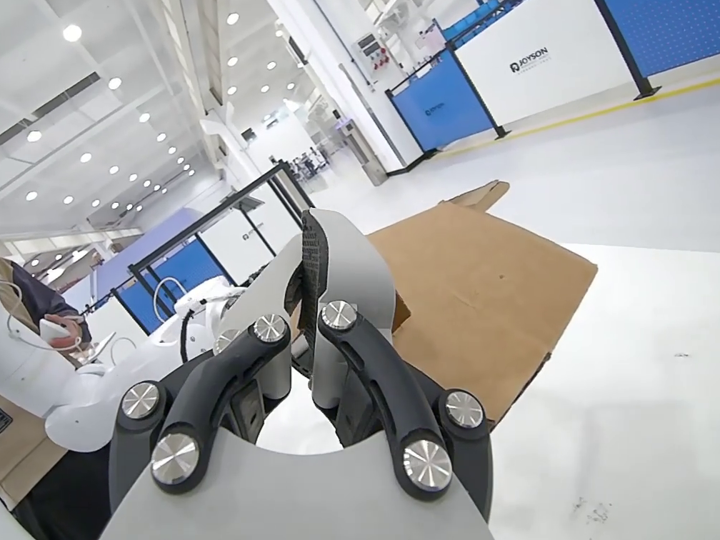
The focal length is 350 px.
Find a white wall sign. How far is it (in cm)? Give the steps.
Location: (552, 52)
Endpoints: (478, 91), (605, 23)
Size in pixels = √((605 − 478)² + (91 − 23)²) = 144 px
Actual size ≈ 101.2 cm
Distance from the camera = focal length × actual size / size in pixels = 350 × 101.2 / 144 = 246.0 cm
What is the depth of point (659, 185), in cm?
143.0
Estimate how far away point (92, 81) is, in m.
4.031
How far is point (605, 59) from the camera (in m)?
2.206
